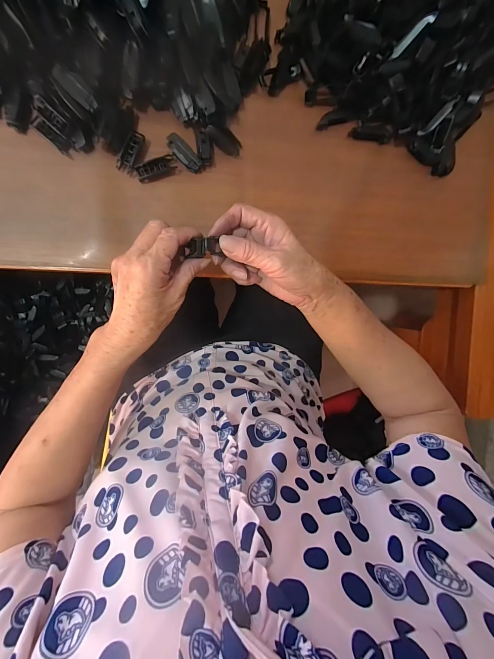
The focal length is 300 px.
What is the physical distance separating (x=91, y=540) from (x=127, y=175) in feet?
1.20

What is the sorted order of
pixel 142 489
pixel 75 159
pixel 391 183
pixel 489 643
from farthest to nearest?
pixel 391 183 → pixel 75 159 → pixel 142 489 → pixel 489 643

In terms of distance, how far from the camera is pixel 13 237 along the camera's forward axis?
0.31 m

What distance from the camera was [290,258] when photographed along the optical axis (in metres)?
0.28

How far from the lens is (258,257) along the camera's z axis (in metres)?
0.27

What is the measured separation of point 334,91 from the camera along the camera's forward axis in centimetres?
37.0

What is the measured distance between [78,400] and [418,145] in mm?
522

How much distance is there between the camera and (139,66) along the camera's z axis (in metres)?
0.28

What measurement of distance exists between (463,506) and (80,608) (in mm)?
284

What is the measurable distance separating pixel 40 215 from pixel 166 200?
15.0cm

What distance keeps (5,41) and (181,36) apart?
0.567 feet

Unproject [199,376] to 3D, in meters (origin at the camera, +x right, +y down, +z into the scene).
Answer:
(-0.064, 0.057, 0.385)

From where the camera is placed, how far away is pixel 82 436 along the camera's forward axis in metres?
0.29

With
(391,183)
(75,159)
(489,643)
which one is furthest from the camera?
(391,183)

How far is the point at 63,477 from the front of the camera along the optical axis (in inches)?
11.64

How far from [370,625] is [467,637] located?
4.9cm

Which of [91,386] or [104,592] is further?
[91,386]

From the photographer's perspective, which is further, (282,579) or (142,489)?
(142,489)

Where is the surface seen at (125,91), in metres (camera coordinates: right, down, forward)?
(-0.133, -0.260, 0.287)

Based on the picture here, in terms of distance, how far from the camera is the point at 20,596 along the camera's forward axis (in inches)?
8.27

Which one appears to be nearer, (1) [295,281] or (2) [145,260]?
(2) [145,260]

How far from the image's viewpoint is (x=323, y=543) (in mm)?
227

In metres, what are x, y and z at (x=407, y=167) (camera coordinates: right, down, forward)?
(0.218, -0.228, 0.419)
